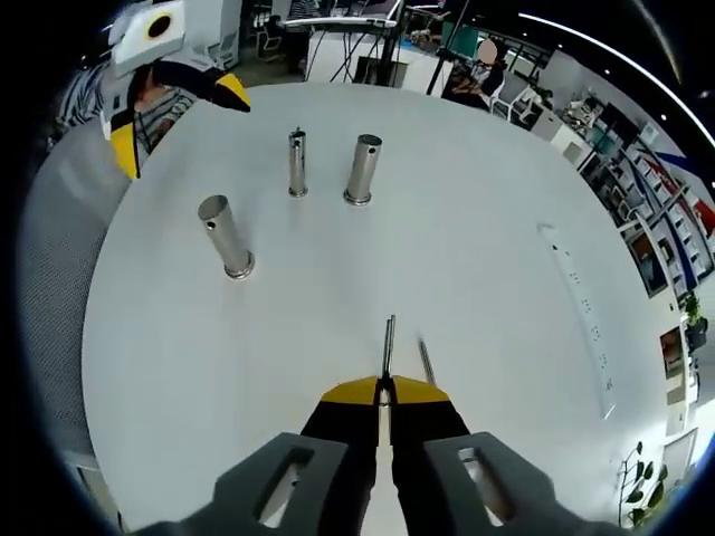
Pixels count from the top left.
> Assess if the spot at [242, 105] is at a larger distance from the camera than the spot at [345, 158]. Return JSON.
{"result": false}
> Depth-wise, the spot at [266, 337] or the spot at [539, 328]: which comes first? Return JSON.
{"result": "spot at [266, 337]"}
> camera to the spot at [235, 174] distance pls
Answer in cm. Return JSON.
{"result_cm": 20.9}
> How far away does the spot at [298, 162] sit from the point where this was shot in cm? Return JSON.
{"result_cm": 17.4}
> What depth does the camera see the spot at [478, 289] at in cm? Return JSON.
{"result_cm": 19.8}
